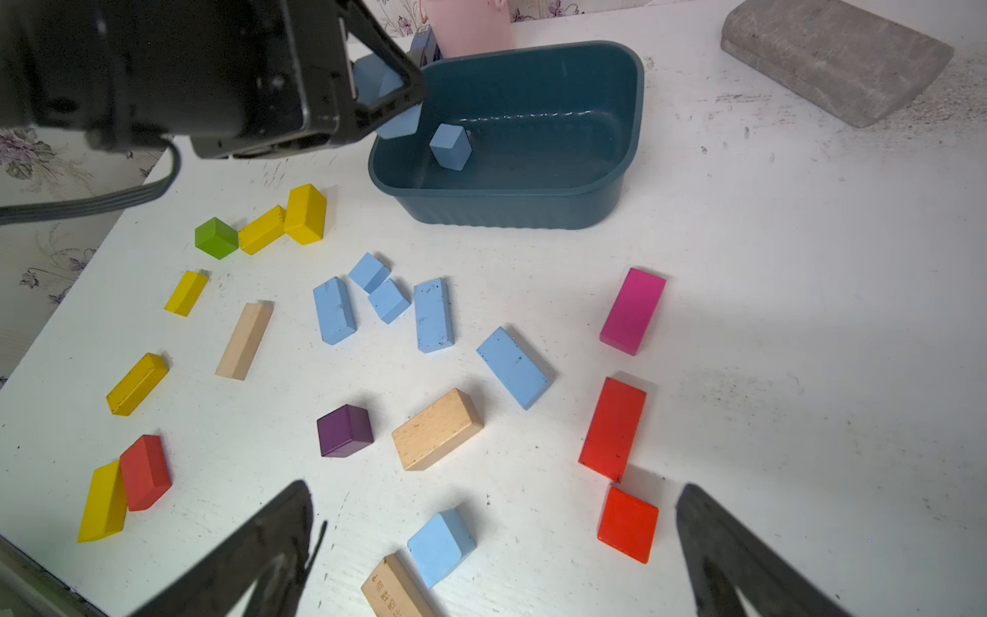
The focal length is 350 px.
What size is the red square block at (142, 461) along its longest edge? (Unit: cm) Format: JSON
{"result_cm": 6.2}
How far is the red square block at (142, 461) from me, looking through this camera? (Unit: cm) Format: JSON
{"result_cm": 33.3}
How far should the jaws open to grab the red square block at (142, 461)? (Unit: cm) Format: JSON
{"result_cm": 4.0}
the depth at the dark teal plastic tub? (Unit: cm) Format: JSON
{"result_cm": 37.3}
